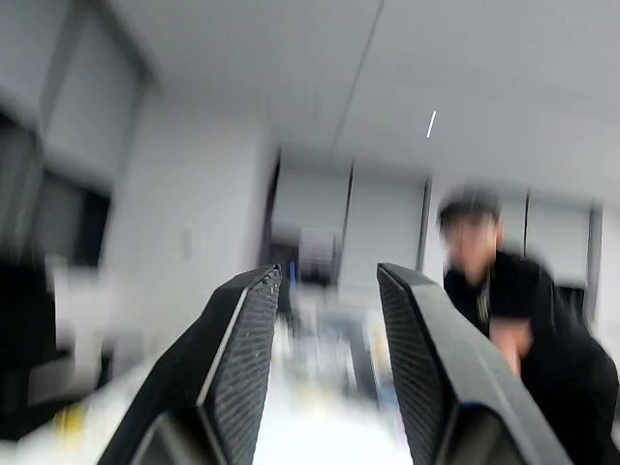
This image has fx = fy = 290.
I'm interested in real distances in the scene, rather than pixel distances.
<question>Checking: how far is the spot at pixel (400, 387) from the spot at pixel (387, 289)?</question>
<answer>2.7 cm</answer>
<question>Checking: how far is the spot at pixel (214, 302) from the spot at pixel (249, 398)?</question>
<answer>2.4 cm</answer>
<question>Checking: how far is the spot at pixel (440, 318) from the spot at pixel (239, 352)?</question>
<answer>4.5 cm</answer>
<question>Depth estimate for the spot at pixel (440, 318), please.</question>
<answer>6.6 cm</answer>
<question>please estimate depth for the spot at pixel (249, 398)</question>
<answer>6.9 cm</answer>
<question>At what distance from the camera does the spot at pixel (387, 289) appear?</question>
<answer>8.7 cm</answer>
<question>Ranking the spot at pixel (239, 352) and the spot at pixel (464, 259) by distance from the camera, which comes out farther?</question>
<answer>the spot at pixel (464, 259)</answer>
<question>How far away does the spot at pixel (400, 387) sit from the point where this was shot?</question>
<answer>7.7 cm</answer>
